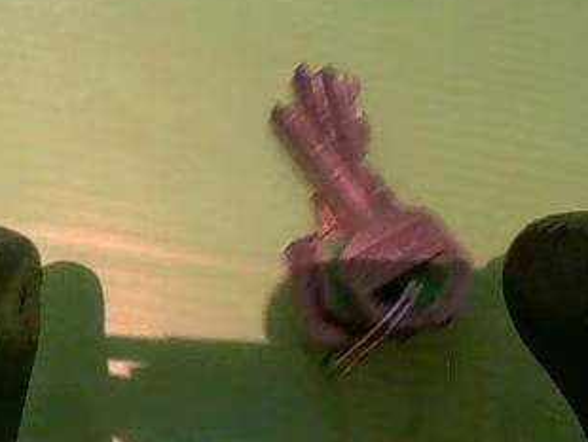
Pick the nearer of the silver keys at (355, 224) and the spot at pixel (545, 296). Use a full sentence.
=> Of the spot at pixel (545, 296) and the silver keys at (355, 224), the one nearer the lens is the spot at pixel (545, 296).
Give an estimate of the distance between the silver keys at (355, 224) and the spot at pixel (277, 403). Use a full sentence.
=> The silver keys at (355, 224) and the spot at pixel (277, 403) sit about 29mm from each other.
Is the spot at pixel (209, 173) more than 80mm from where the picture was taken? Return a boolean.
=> True
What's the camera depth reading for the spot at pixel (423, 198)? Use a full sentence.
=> From where the picture was taken, the spot at pixel (423, 198) is about 122mm away.
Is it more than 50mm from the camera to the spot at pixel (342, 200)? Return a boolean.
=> True
